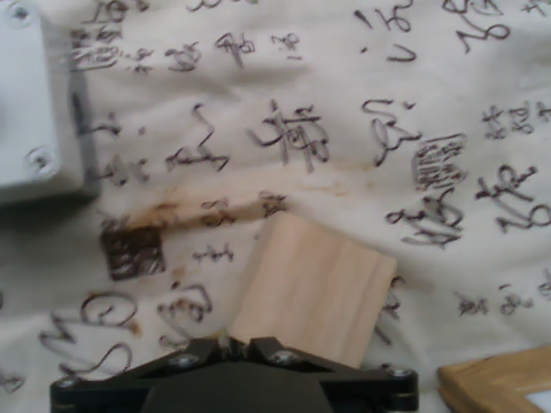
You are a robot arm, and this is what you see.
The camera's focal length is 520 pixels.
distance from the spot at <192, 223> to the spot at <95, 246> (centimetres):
5.5
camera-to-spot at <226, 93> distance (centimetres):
29.5
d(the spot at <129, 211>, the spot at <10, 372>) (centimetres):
10.6
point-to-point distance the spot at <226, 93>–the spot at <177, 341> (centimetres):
14.3
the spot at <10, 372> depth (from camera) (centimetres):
27.3
